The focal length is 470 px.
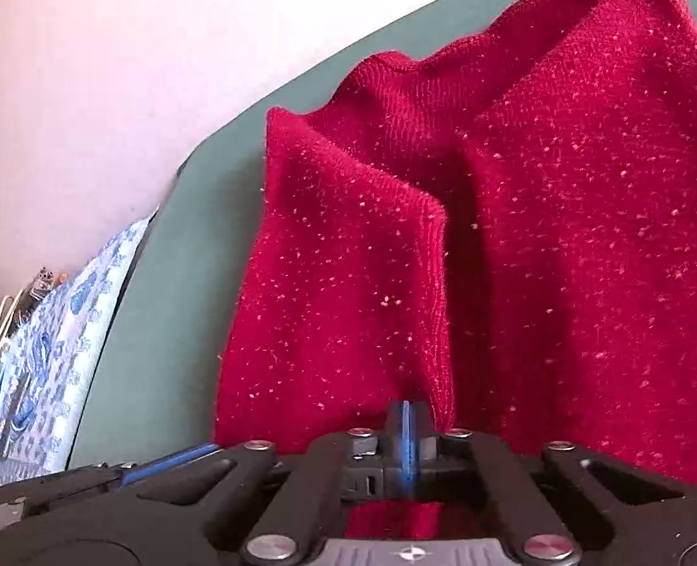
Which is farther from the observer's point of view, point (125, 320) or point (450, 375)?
point (125, 320)

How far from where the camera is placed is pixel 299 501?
67 millimetres

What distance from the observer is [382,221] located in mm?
192

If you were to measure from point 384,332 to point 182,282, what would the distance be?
0.265 m

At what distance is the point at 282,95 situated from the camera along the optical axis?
489 millimetres

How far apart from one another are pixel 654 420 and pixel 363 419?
0.097 metres

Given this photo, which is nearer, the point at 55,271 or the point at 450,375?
the point at 450,375

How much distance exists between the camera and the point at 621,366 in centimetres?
12.0

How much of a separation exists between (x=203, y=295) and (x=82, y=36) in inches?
16.45

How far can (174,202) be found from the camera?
1.700ft

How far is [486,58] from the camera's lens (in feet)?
0.837

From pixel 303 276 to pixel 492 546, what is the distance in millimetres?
165

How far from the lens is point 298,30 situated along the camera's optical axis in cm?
46.0

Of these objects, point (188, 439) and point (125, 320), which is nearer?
point (188, 439)

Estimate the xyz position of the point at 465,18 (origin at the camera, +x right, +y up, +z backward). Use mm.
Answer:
(90, 223, -342)

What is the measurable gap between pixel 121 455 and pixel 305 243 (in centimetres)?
23.5

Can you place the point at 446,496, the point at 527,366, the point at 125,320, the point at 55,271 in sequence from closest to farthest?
the point at 446,496 < the point at 527,366 < the point at 125,320 < the point at 55,271

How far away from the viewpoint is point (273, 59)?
19.41 inches

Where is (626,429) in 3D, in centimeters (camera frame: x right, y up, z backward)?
(7.7, -4.1, -11.2)

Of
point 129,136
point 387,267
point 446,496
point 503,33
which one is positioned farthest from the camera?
point 129,136

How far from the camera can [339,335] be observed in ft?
0.598

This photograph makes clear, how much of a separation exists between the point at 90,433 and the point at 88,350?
16.8 cm

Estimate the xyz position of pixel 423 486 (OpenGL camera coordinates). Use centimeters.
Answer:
(1.5, -4.3, -9.2)
